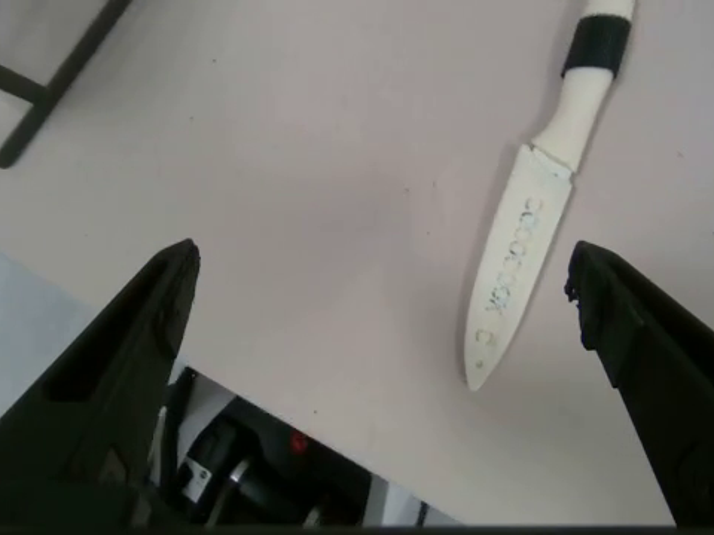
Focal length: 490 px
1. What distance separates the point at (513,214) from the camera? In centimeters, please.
about 20.9 centimeters
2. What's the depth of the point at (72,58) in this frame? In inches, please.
about 10.6 inches
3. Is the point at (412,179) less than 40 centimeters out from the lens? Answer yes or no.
yes
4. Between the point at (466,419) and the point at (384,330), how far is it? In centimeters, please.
about 5.3 centimeters
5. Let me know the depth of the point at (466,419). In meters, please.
about 0.212 meters
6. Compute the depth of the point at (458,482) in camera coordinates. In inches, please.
about 8.3 inches
